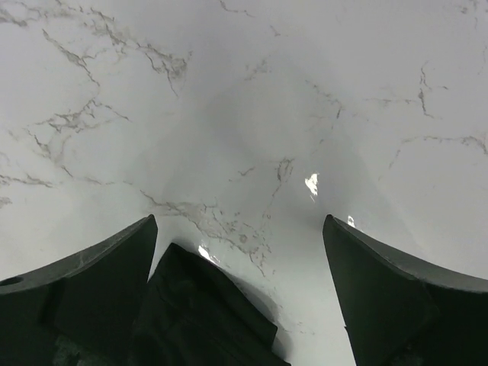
The black fabric at (195,320) sits seven centimetres from the gripper's fingertips.
